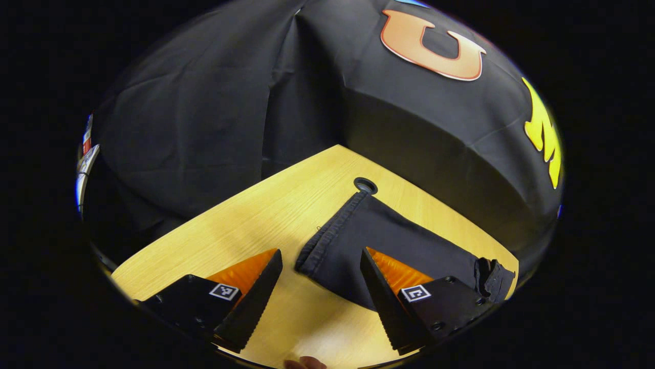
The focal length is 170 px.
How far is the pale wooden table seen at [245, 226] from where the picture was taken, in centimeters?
17.1 cm

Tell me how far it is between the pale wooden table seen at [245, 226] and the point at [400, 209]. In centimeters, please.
25.7 cm

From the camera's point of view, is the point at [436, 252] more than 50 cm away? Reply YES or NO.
NO

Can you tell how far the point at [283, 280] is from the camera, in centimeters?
13.2 cm

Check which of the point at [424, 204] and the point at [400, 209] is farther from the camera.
the point at [424, 204]

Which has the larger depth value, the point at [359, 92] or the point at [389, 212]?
the point at [359, 92]

